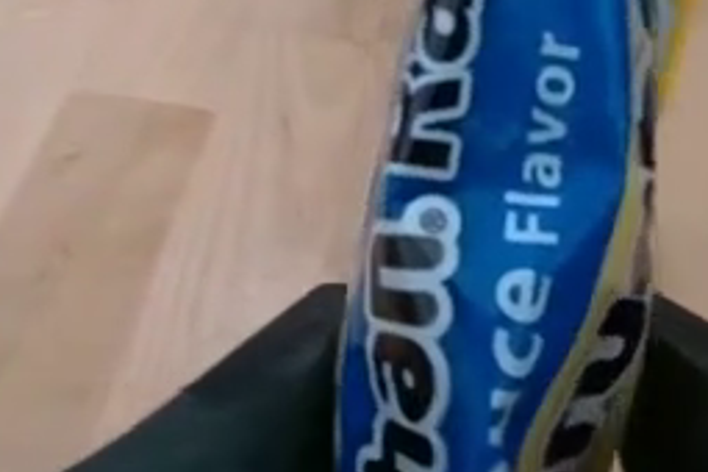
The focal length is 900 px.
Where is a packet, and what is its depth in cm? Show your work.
Position in the image: (498, 295)
Edge pixels: (386, 143), (652, 189)
Span in pixels = √((652 - 386)² + (189 - 143)²) = 270 px
True span ≈ 2.2 cm
Distance from the camera = focal length · true span / span in pixels = 900 · 2.2 / 270 = 7.3 cm
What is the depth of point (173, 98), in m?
0.293
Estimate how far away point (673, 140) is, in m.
0.299
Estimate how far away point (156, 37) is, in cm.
31.3
